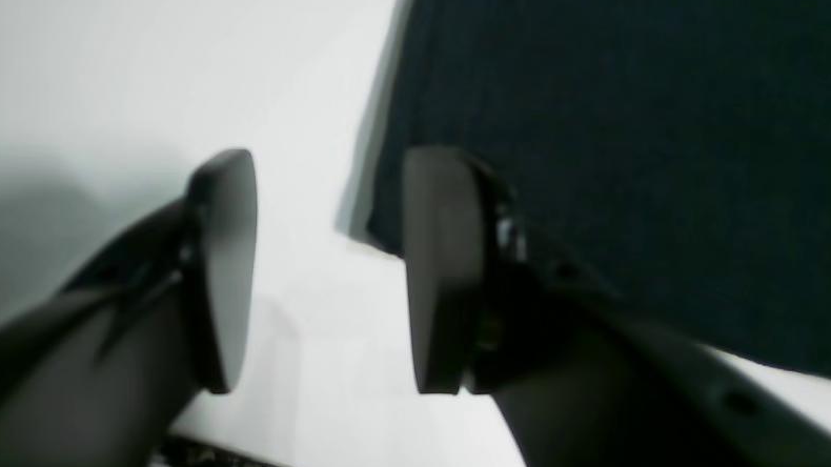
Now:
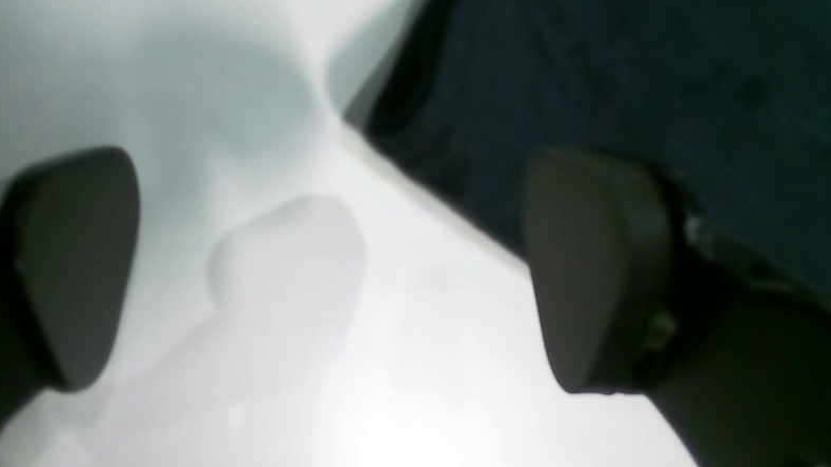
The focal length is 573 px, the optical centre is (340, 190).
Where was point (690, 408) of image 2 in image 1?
on the gripper
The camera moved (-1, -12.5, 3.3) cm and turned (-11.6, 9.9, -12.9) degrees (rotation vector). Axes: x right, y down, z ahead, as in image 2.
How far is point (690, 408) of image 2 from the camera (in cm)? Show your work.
In image 1: it moves with the camera, so can't triangulate
Depth by eye ≈ 7.1 cm
